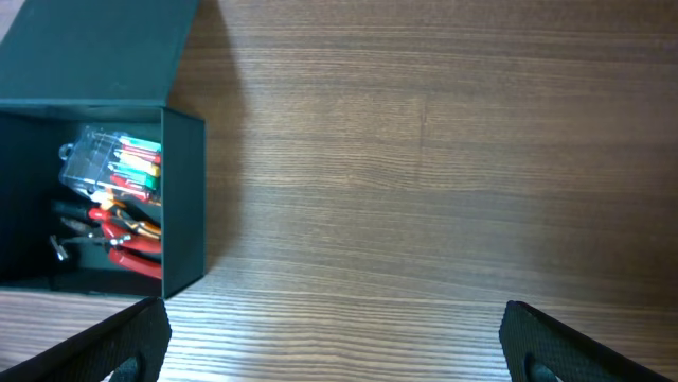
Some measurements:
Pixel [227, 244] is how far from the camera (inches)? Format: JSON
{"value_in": 15.4}
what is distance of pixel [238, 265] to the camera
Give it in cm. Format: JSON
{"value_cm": 39.0}
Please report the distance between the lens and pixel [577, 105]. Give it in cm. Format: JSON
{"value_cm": 35.3}
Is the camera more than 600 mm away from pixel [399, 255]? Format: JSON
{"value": false}
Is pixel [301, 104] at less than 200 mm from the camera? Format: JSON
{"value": false}
